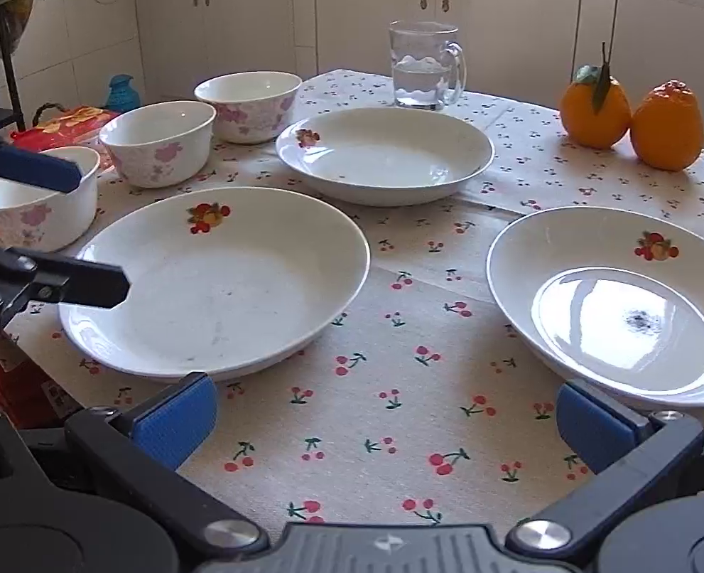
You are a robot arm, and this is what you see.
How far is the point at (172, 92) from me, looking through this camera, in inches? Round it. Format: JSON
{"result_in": 73}
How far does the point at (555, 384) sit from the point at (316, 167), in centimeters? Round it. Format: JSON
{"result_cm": 28}
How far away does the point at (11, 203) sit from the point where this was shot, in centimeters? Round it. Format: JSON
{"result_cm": 37}
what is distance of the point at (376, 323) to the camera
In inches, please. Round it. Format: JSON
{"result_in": 12}
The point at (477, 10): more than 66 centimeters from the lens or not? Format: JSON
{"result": true}
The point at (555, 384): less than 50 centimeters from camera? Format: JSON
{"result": true}
